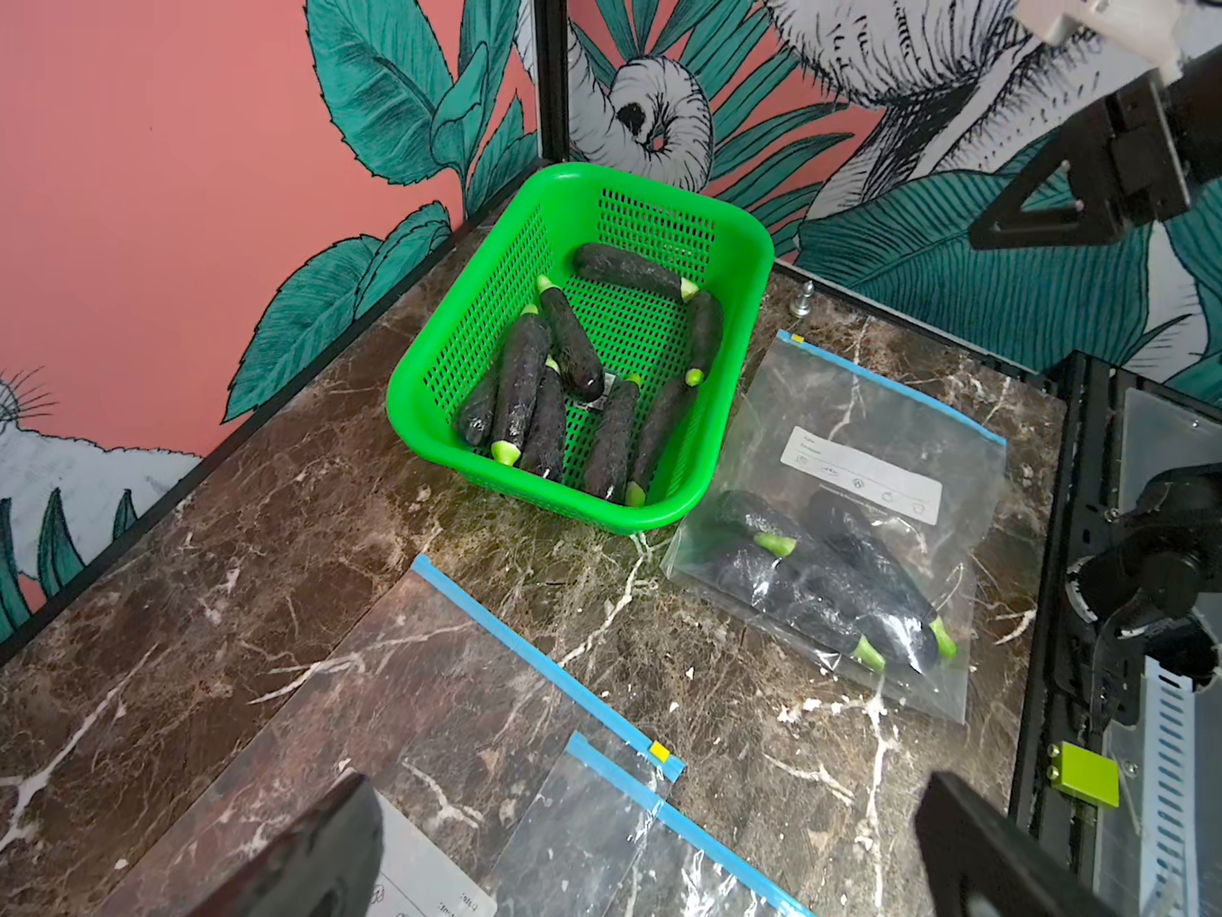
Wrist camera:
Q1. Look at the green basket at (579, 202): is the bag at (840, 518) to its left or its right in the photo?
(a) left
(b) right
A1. b

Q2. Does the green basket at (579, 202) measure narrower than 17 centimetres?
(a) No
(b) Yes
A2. a

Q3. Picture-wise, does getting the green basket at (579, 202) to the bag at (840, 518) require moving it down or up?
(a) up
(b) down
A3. b

